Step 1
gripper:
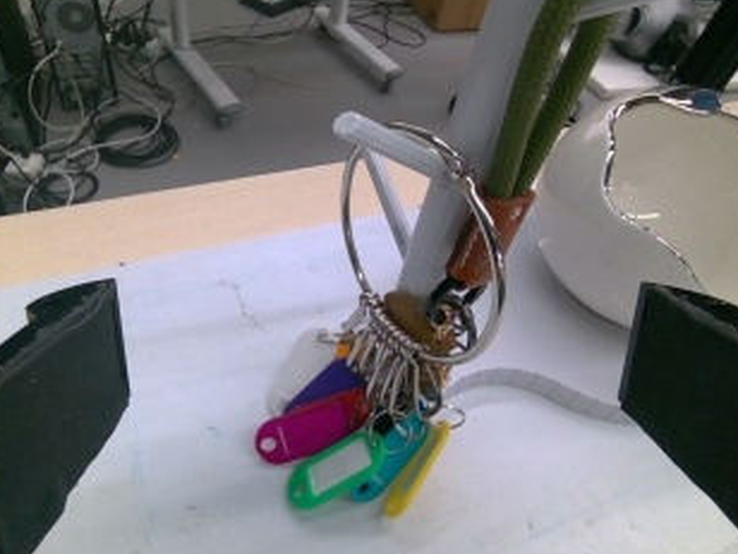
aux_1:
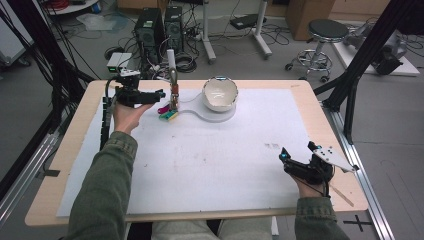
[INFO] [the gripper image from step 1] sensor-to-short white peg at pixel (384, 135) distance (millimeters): 135
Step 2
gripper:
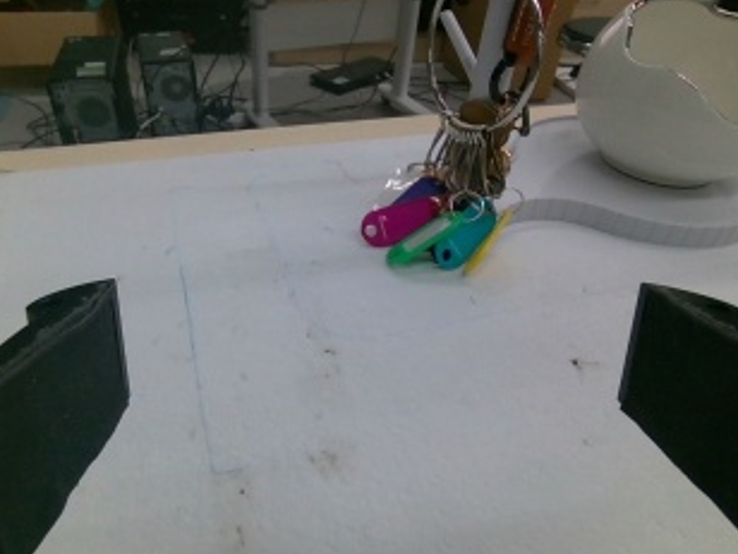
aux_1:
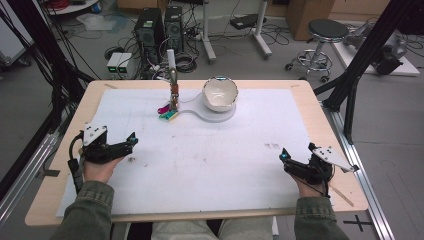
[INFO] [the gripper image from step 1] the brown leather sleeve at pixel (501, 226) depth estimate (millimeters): 161
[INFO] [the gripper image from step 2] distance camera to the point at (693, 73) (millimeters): 392
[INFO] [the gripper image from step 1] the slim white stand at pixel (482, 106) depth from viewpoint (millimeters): 145
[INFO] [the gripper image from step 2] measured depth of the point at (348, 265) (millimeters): 291
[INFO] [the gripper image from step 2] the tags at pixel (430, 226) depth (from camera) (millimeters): 295
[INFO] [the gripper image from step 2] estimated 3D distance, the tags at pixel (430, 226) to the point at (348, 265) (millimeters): 50
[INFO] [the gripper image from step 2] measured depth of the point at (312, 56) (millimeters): 2379
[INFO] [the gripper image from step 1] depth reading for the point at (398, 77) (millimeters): 1745
